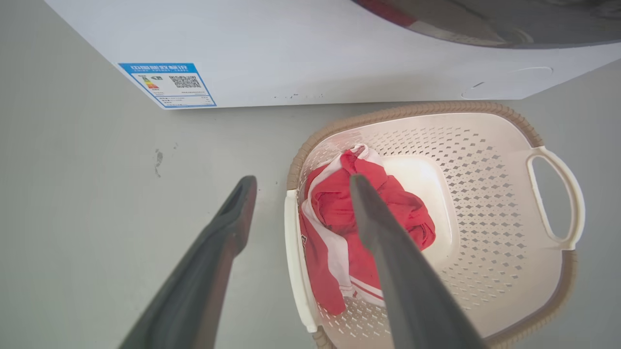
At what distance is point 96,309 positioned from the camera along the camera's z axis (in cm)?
32.4

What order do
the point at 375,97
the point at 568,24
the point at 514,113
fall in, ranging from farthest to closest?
the point at 375,97, the point at 514,113, the point at 568,24

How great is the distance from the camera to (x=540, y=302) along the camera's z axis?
9.71 inches

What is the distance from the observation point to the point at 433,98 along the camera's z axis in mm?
388

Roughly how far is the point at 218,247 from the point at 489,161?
37.8cm

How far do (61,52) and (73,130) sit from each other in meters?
0.153

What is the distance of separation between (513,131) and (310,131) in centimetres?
27.6

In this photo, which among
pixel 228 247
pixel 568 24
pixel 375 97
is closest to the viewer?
pixel 228 247

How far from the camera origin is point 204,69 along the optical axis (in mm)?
265

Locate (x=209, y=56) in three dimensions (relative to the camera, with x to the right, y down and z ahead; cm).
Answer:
(-10.3, -11.1, 24.2)

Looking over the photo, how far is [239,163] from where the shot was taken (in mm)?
387

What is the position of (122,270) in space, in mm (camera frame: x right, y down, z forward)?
(-276, 155, 338)

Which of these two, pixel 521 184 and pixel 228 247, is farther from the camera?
pixel 521 184

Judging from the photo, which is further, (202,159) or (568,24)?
(202,159)

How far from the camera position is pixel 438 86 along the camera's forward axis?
348 millimetres

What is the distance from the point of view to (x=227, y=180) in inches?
14.96

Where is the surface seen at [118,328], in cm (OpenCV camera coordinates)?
(-27.3, 23.3, 32.1)

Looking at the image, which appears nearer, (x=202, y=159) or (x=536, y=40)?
(x=536, y=40)

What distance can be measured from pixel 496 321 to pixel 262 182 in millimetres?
342

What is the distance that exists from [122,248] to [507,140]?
555 millimetres

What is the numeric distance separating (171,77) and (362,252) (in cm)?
30.4

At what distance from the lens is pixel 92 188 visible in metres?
0.359

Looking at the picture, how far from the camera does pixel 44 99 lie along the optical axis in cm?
37.5
